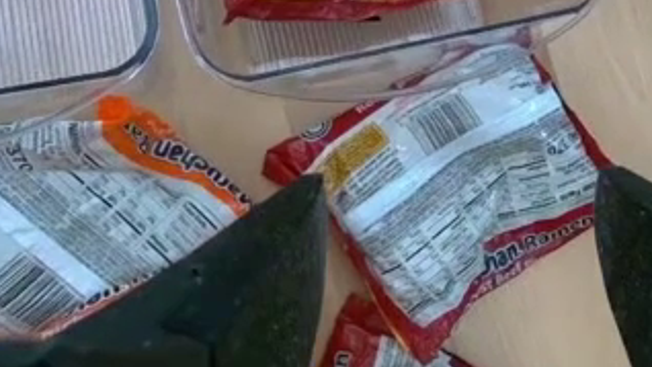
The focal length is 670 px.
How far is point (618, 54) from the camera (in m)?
0.362
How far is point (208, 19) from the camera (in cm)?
32.6
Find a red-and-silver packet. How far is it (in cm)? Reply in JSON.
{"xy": [458, 189], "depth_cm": 30.2}
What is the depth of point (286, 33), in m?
0.329
